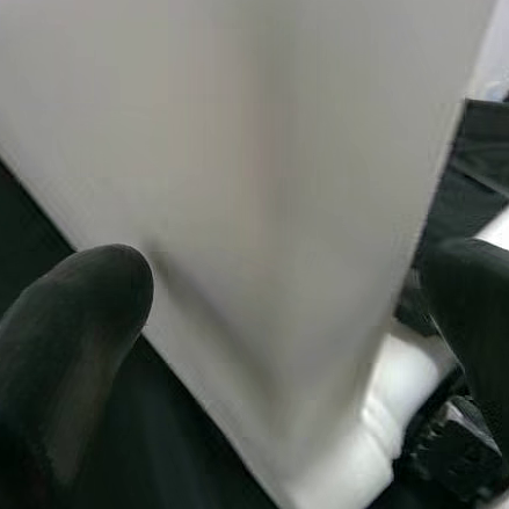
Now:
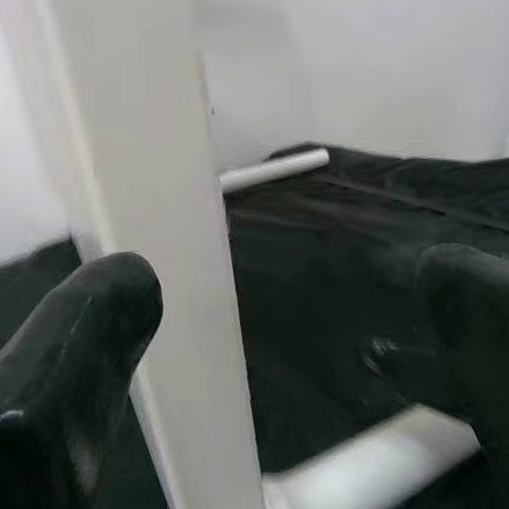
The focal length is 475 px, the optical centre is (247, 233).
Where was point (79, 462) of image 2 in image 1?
on the gripper
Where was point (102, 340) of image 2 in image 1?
on the gripper
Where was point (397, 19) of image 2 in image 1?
out of view
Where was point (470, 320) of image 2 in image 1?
on the gripper
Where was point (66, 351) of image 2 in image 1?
on the gripper
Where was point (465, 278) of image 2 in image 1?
on the gripper
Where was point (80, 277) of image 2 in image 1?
on the gripper
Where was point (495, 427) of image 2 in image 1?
on the gripper
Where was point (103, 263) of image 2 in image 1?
on the gripper
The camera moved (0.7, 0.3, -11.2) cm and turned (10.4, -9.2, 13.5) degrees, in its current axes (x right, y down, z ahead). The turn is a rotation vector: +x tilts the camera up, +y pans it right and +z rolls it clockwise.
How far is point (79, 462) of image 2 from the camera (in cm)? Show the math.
Match in image 1: it moves with the camera, so can't triangulate
Depth by eye ≈ 6.4 cm
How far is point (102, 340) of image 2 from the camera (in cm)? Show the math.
Match in image 1: it moves with the camera, so can't triangulate
Depth by eye ≈ 7.2 cm
